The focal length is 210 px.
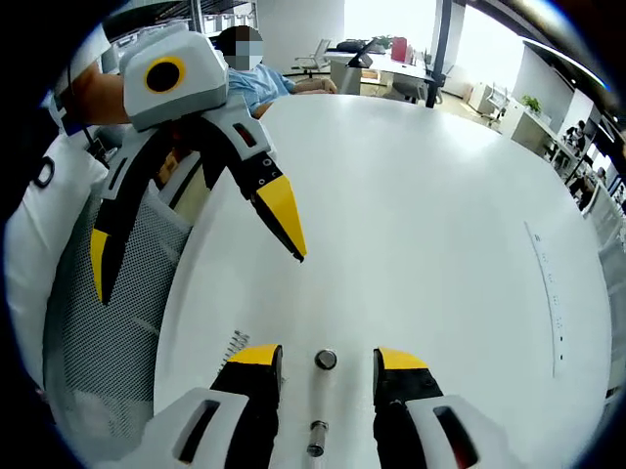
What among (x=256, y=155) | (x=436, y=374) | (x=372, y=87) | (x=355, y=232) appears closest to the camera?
(x=256, y=155)

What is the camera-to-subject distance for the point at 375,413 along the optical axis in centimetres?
14.6

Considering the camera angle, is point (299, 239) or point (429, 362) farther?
point (429, 362)

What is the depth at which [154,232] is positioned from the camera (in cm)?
21.3

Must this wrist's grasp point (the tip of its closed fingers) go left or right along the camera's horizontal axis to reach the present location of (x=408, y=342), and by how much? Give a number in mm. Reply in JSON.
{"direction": "right", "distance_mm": 83}

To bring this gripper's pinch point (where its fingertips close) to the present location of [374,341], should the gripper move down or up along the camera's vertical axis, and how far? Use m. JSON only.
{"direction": "down", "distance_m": 0.027}

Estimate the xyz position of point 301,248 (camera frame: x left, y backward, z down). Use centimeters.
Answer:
(1.2, -12.0, -0.1)

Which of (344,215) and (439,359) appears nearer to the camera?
(439,359)

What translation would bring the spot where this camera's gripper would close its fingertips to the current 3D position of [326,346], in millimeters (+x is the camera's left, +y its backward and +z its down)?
(0, -58, 30)

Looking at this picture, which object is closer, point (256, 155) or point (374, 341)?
point (256, 155)

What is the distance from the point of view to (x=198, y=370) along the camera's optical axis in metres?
0.166

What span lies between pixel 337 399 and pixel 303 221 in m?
0.204

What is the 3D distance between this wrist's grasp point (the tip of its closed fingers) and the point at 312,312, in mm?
76

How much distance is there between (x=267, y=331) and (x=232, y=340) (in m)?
0.040

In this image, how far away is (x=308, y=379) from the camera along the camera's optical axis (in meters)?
0.167

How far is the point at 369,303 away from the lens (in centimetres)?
20.3

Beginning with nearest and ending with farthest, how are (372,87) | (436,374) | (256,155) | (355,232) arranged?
(256,155)
(436,374)
(355,232)
(372,87)

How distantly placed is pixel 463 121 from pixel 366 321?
67.2cm

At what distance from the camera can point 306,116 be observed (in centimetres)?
40.8

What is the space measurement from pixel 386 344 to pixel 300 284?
10.8 cm

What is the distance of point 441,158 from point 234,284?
1.345 ft

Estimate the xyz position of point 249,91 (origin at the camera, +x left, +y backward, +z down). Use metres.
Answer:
(0.288, -0.616, -0.638)

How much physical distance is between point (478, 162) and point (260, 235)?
466 millimetres

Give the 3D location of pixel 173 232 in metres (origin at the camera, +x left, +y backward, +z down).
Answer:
(0.211, -0.241, -0.026)

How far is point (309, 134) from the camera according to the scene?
0.363 m

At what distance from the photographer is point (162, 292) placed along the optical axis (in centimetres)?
22.3

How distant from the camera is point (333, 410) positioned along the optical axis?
0.151 m
